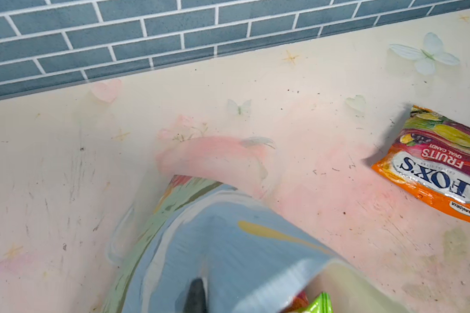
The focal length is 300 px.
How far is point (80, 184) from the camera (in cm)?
42.9
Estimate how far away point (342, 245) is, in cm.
38.0
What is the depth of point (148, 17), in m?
0.483
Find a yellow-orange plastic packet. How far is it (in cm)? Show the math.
Position in the image: (442, 160)
Edge pixels: (428, 204), (464, 125)
Span in pixels = sqrt((464 - 428)^2 + (204 - 125)^2) = 87 px
Actual span ≈ 12.1 cm
Distance from the camera = focal length * actual span / span in pixels = 300 * 12.1 / 87 = 41.7 cm
